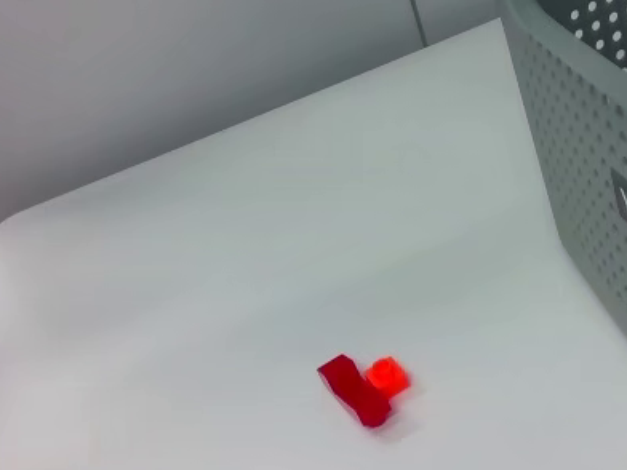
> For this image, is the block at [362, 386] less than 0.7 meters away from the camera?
yes
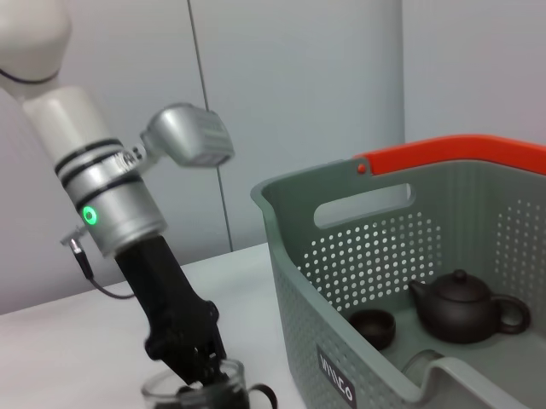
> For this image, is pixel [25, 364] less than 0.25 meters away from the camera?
no
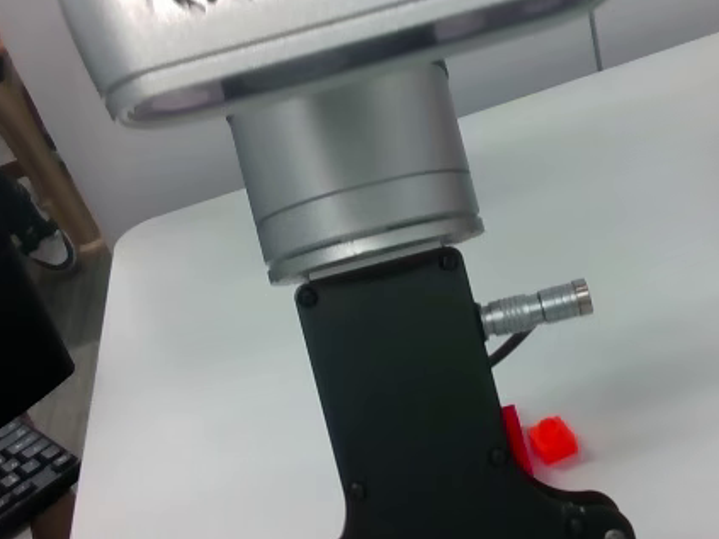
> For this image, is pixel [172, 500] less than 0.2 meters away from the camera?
no
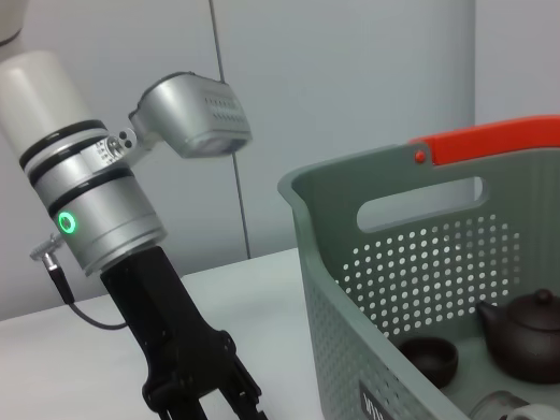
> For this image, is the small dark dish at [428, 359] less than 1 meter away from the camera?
yes
